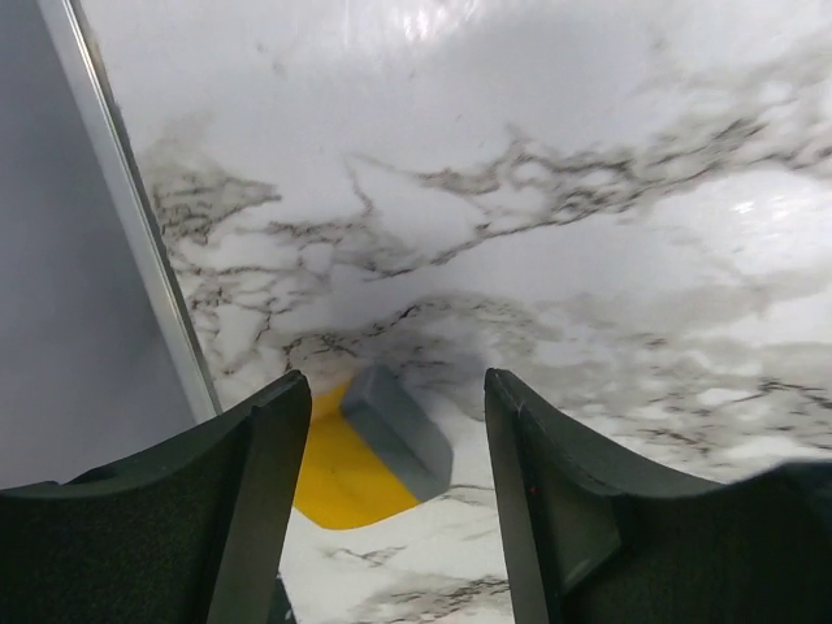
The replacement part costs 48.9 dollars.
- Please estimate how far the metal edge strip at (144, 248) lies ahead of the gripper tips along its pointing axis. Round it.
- approximately 5 centimeters
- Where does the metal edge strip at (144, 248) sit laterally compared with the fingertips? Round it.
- left 9 centimeters
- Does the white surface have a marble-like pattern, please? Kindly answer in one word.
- Yes
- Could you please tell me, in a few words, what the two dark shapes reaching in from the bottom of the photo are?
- Gripper fingers
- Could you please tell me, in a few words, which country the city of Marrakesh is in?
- Morocco
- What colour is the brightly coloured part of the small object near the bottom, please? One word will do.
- Yellow
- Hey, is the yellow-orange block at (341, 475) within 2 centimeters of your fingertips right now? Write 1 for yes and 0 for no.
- 0
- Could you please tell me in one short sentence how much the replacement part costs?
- The replacement part costs 48.9 dollars.
